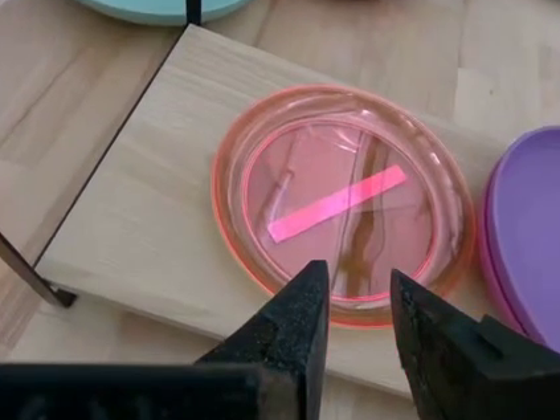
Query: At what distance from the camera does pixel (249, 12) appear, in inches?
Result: Maybe 15.1 inches.
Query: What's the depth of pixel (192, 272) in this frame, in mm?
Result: Somewhere near 222 millimetres.
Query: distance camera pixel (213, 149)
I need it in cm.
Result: The depth is 25.9 centimetres.
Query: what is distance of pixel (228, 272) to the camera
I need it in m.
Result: That's 0.225 metres.
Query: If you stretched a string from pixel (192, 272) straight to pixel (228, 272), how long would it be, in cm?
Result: Best guess: 1.8 centimetres.
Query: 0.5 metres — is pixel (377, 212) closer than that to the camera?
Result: Yep.
